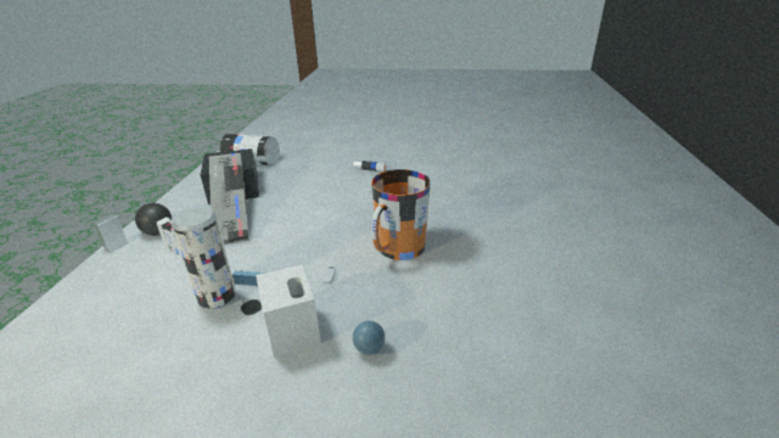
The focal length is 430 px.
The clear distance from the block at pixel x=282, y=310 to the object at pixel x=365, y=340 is 4 cm.
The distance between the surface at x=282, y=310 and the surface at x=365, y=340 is 10 cm.
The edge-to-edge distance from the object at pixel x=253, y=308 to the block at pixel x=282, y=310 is 2 cm.
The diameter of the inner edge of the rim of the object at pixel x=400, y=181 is 9 cm.
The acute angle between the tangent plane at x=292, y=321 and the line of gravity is 0 degrees.
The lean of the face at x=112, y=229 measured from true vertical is 0 degrees.
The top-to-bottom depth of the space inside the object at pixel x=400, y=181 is 12 cm.
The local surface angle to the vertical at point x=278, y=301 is 89 degrees.
